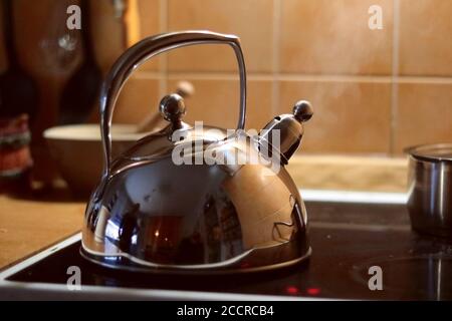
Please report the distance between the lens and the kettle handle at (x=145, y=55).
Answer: 111.3 cm
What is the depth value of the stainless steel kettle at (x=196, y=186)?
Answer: 106.9 cm
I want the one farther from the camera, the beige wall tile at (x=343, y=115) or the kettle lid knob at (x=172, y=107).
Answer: the beige wall tile
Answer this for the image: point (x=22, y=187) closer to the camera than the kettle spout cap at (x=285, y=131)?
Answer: nope
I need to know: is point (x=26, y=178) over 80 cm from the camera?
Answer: yep
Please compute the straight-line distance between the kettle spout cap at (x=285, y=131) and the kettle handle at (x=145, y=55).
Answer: 15.7 cm
